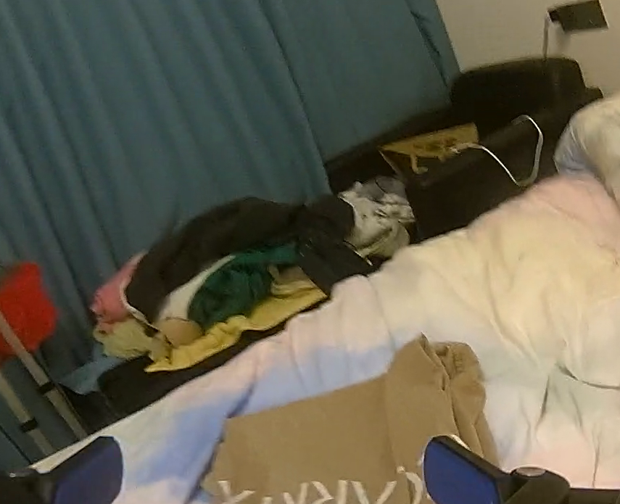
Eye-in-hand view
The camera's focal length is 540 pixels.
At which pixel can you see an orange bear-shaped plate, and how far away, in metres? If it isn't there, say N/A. N/A
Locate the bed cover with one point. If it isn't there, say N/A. (592, 316)
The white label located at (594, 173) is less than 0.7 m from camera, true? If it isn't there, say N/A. N/A
